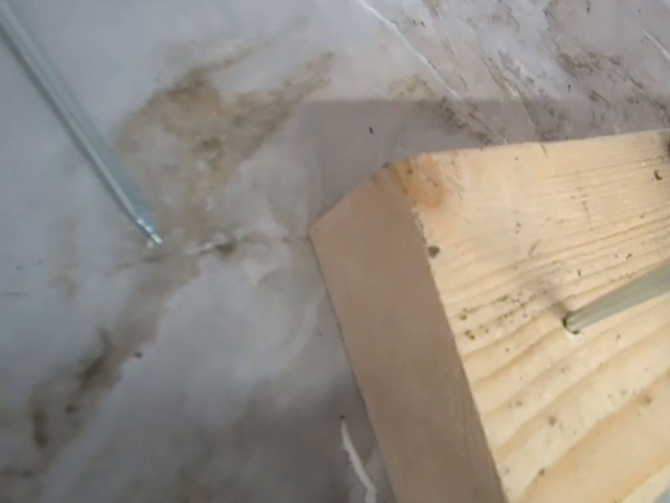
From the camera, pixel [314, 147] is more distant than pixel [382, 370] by 2.4 centimeters.
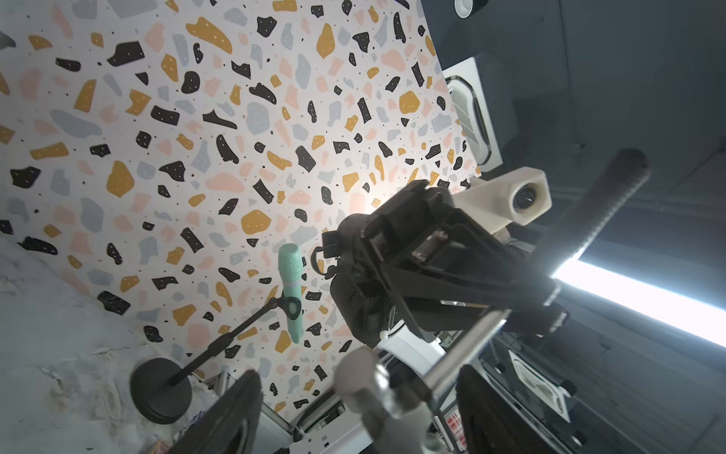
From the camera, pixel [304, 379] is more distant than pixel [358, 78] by 13.5 centimeters.
